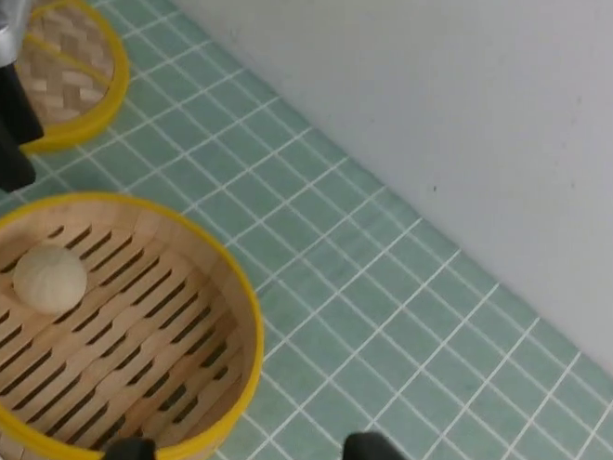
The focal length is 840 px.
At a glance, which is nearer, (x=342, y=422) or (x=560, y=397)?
(x=342, y=422)

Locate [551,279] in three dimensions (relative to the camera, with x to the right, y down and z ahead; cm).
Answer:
(22.3, 4.6, 80.3)

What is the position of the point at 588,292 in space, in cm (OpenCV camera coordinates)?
(25.0, 5.7, 78.7)

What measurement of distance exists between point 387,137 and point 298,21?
141 mm

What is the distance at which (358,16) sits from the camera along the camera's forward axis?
789 millimetres

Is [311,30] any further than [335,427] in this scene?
Yes

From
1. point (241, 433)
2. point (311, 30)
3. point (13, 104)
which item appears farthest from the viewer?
point (311, 30)

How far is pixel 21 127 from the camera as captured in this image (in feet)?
1.630

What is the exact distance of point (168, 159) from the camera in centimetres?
77.3

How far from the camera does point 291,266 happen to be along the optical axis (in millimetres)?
748

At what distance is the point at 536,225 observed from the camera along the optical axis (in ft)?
2.575

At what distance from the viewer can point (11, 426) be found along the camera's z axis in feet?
1.639

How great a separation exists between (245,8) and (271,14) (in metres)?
0.034

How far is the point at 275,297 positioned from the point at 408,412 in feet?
0.475

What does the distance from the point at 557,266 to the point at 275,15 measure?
359 mm

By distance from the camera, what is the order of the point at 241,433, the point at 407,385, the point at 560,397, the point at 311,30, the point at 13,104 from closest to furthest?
the point at 13,104
the point at 241,433
the point at 407,385
the point at 560,397
the point at 311,30

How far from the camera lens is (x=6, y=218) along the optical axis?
1.936 ft

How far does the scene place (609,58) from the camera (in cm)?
67.5

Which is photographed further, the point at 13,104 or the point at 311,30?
the point at 311,30

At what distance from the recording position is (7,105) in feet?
1.578

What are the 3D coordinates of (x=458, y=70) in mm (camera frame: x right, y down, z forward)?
(129, -137, 757)

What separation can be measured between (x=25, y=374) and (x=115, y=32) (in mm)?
397

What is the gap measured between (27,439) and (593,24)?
505 mm
